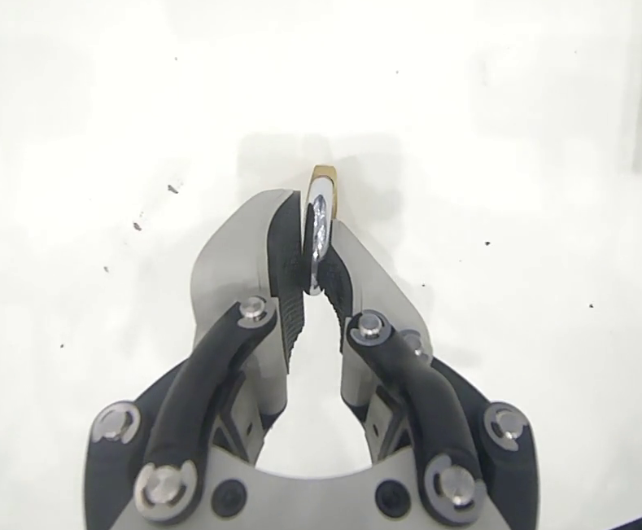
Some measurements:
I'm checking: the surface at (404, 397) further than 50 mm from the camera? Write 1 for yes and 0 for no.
1
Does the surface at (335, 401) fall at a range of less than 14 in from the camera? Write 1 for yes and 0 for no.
1
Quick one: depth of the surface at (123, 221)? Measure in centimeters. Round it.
17 cm
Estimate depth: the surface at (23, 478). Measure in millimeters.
214 mm
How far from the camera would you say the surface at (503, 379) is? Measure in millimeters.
192 mm
